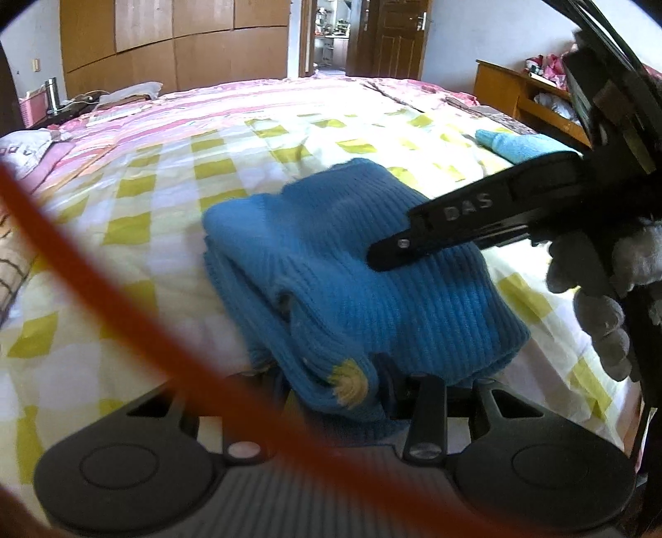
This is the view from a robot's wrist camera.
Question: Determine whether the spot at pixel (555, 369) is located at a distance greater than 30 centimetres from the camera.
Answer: No

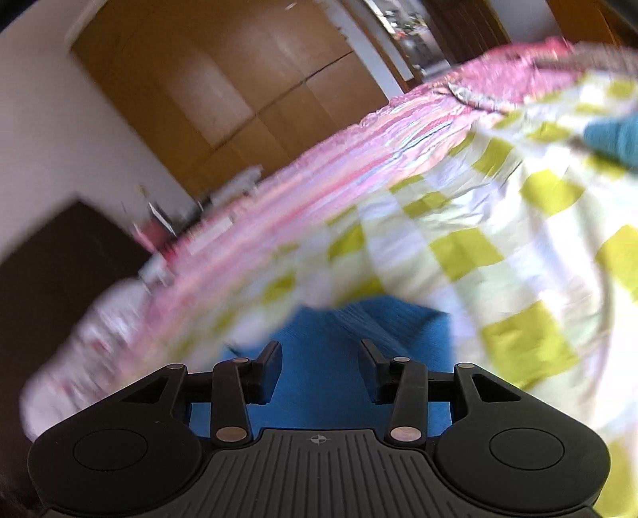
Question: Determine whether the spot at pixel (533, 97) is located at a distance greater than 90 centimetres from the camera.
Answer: No

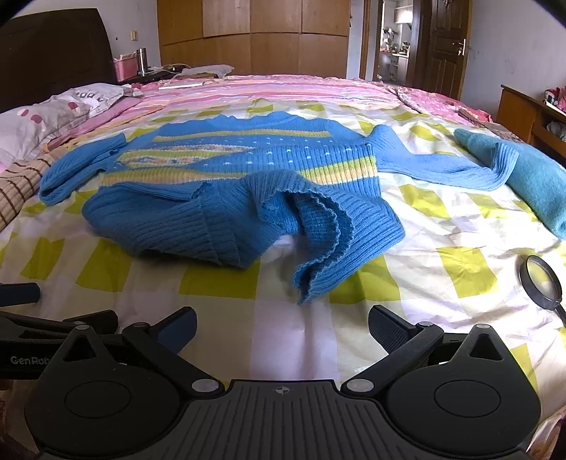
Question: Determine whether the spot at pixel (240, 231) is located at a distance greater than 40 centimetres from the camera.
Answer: No

